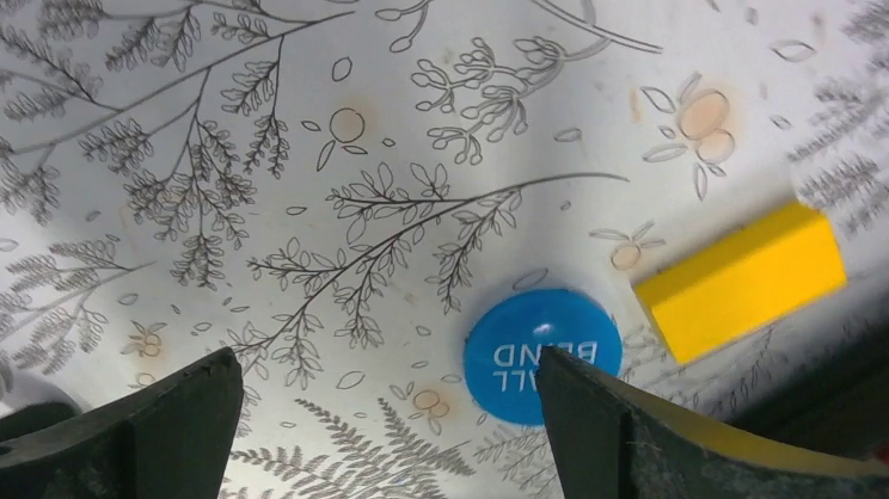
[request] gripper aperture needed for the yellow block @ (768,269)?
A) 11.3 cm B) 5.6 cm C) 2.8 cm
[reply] C) 2.8 cm
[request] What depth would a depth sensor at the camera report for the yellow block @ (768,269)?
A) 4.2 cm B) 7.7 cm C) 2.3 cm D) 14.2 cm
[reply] D) 14.2 cm
